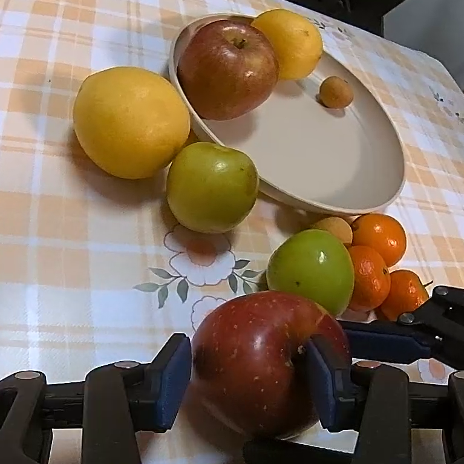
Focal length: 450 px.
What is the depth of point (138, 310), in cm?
20.5
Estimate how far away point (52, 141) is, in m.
0.229
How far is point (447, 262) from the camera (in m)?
0.346
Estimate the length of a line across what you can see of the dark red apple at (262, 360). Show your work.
Physical span ≈ 5.3 cm
Endpoints: (223, 421), (304, 297)
Span in the image = √((304 - 223)² + (421 - 297)²) = 148 px
